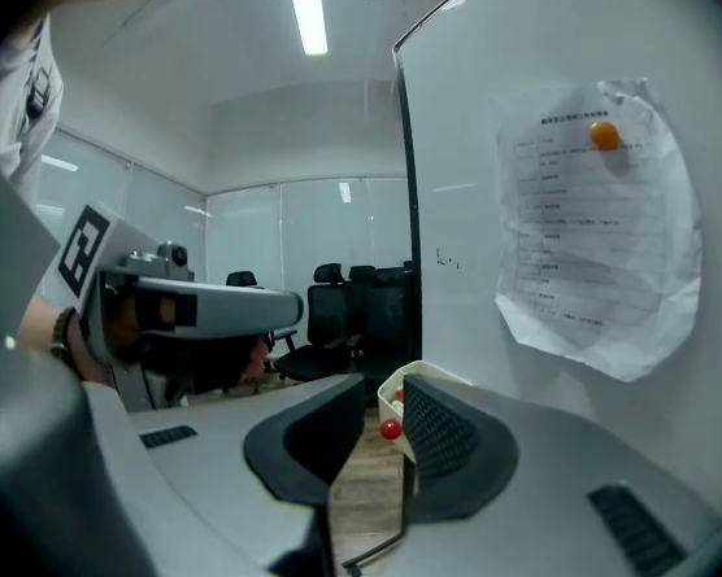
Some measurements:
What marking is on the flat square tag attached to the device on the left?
A black and white square code pattern

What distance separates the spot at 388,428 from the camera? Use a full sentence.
The picture puts the spot at 388,428 at a depth of 0.238 metres.

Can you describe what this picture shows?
A wide-angle view from a gripper in an office-like room shows its two dark-tipped jaws, a whiteboard with a crumpled sheet of paper pinned to it, a pale container with a red ball at its edge, black chairs, and a person's arm beside another device on the left.

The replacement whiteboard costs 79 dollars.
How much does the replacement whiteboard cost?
The replacement whiteboard costs 79 dollars.

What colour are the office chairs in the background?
Black

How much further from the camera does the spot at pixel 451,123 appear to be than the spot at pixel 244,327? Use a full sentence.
The depth gap between the spot at pixel 244,327 and the farther spot at pixel 451,123 is 0.114 metres.

